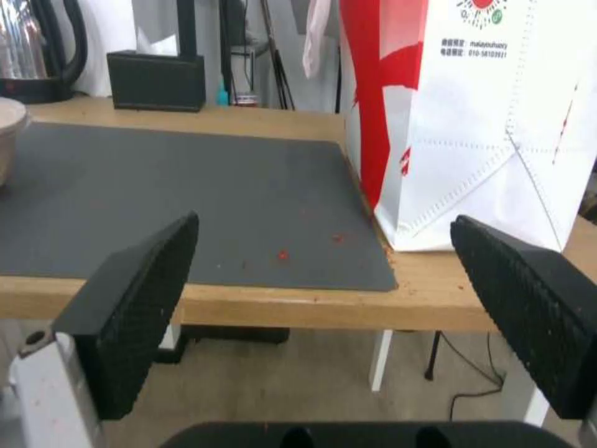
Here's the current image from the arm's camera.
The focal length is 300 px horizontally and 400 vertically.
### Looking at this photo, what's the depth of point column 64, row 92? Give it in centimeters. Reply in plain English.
76.4 cm.

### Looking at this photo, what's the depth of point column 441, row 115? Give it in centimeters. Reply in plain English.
28.4 cm.

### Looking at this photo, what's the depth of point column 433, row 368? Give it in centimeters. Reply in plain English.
128.6 cm.

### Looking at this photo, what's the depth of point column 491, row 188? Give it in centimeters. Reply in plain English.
30.2 cm.

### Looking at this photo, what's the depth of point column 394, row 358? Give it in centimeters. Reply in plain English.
136.5 cm.

